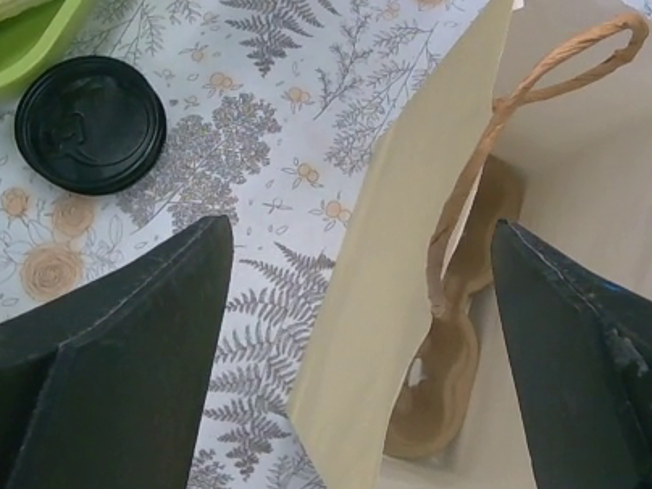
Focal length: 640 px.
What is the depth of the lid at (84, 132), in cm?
41.4
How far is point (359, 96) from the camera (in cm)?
50.4
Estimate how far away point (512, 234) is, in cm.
13.4
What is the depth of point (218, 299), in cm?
14.1
